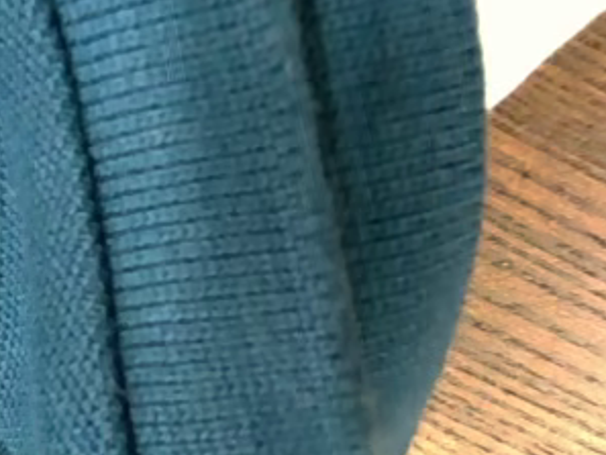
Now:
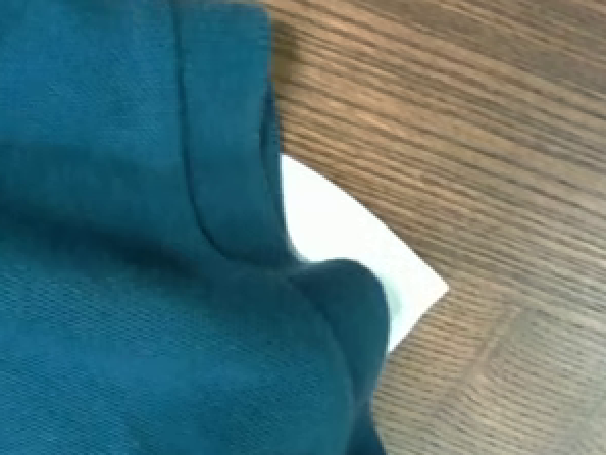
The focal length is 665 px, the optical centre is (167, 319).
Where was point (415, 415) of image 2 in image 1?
out of view
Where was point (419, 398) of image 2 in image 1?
out of view
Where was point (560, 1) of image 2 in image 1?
out of view
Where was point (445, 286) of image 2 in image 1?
out of view
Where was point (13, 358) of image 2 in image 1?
out of view
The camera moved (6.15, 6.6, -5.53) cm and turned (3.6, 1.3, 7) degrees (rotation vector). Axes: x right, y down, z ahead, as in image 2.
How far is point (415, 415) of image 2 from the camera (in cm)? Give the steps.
In image 1: out of view, so can't triangulate
Estimated depth ≈ 17.6 cm
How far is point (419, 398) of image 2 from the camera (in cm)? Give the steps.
In image 1: out of view, so can't triangulate
Estimated depth ≈ 17.3 cm
